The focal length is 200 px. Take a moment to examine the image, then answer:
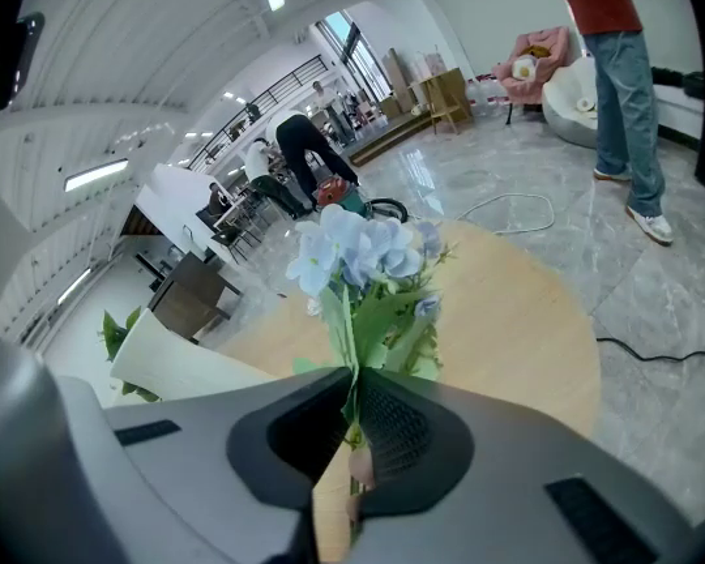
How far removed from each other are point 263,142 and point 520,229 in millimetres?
2985

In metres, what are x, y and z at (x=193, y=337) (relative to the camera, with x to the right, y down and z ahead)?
(-2.181, 0.785, 2.272)

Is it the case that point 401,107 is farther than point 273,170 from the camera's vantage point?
Yes

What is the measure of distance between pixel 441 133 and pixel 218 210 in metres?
4.300

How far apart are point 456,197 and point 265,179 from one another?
2.265 metres

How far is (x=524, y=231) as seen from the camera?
0.682 m

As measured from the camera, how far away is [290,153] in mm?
1741

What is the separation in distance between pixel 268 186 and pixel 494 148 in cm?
253.2

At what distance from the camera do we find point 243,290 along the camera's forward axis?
219.2cm

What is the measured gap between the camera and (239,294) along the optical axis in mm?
2174

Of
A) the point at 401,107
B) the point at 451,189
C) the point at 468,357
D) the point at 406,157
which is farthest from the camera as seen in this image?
the point at 401,107

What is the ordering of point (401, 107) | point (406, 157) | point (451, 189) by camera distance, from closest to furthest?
point (451, 189) → point (406, 157) → point (401, 107)

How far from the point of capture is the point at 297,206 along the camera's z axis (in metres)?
2.541

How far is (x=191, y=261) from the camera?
1724 millimetres

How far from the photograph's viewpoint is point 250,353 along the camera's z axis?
42.8cm

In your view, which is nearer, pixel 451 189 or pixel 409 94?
pixel 451 189

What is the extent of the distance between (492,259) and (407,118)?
3890 mm

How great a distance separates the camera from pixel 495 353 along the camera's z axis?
0.176 metres

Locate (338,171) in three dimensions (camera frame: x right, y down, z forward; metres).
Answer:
(-0.156, -1.203, 1.968)

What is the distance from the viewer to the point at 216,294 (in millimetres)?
1866

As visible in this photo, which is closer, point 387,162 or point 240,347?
point 240,347

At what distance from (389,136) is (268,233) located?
2.693 m

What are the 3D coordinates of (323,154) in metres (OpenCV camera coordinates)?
(-0.319, -1.345, 1.846)
